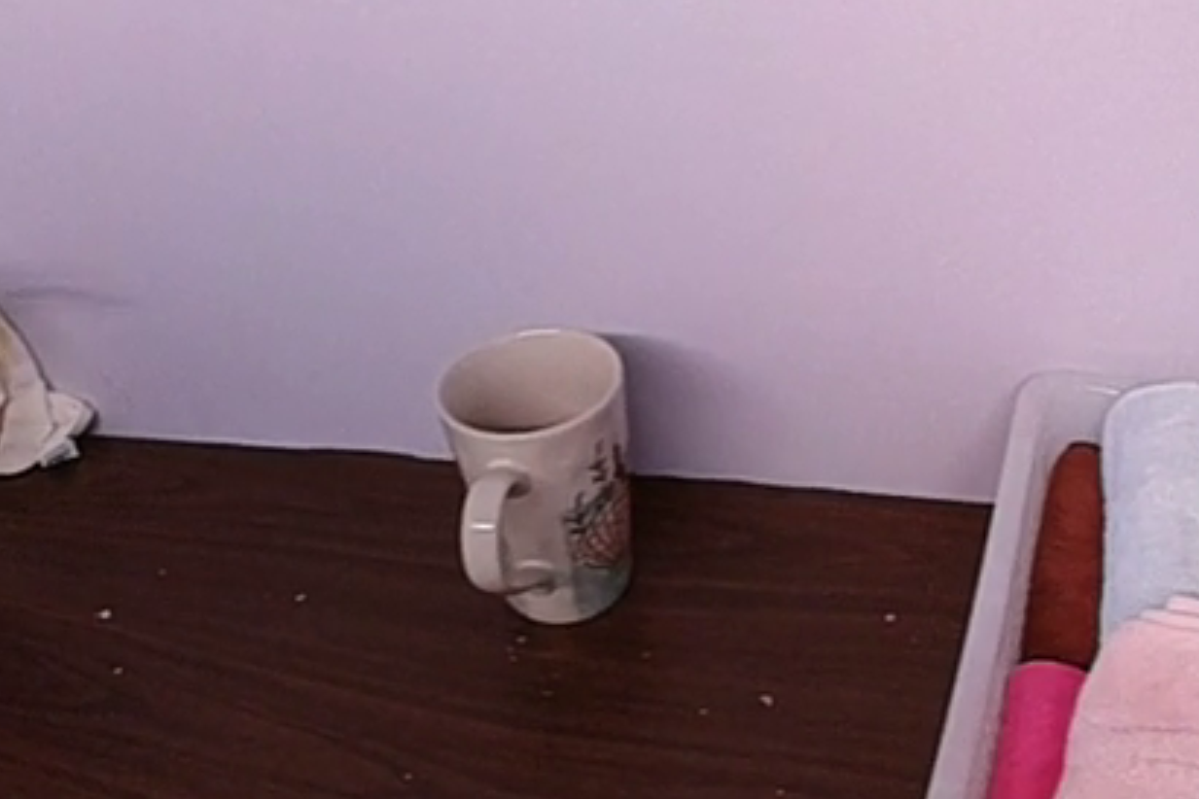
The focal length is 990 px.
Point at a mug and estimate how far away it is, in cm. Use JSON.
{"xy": [558, 470], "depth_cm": 45.8}
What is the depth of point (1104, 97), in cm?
37.1
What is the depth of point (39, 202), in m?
0.627
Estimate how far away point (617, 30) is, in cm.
43.6
